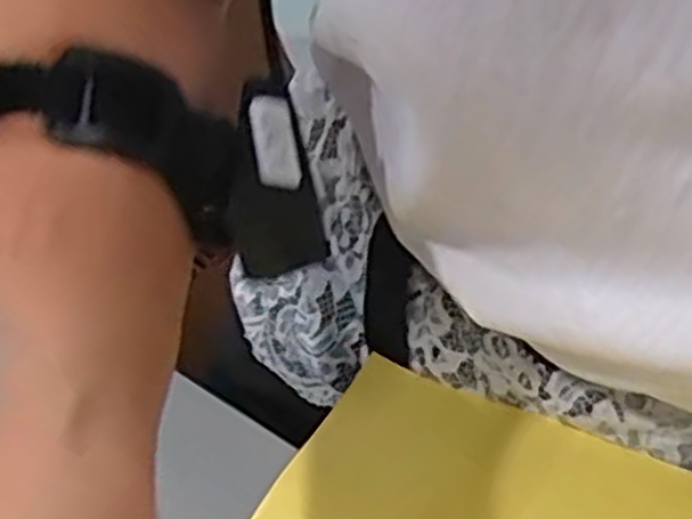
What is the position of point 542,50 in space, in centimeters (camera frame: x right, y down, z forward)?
(5.0, -5.2, 22.8)

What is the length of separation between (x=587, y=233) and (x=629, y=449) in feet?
0.425

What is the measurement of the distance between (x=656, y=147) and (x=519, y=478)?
162mm

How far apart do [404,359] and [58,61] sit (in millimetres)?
189

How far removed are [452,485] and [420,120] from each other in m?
0.154

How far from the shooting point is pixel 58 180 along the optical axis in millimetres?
278

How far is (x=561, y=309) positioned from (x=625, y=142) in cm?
7.8

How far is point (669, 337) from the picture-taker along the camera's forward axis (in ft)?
0.905

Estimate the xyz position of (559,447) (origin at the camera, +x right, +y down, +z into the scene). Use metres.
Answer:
(0.089, 0.079, 0.363)

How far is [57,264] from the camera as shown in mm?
265

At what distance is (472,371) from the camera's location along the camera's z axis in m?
0.382

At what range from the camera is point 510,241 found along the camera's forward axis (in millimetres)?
307

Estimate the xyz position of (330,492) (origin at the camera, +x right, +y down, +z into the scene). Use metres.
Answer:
(-0.006, 0.092, 0.355)

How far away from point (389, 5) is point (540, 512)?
195 millimetres

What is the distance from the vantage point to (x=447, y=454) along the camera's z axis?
0.364 m

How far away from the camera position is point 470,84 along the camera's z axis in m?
0.244

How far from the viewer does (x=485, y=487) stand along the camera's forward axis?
13.50 inches

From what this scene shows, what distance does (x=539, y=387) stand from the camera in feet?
1.187
